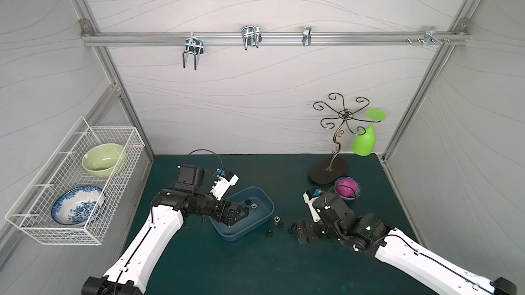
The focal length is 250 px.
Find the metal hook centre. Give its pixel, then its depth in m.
(252, 38), 0.769 m
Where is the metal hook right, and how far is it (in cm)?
(430, 35), 78.0 cm
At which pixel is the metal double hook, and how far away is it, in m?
(193, 45), 0.797 m
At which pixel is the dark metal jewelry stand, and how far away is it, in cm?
(325, 174), 115.9 cm
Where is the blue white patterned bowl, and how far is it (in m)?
(77, 206), 0.653 m
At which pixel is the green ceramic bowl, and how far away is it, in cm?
(100, 160), 72.9 cm
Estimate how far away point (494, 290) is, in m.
0.414
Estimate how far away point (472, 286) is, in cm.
42.2
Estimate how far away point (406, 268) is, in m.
0.478
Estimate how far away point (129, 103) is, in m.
1.011
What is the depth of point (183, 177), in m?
0.629
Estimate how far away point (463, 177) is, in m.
0.815
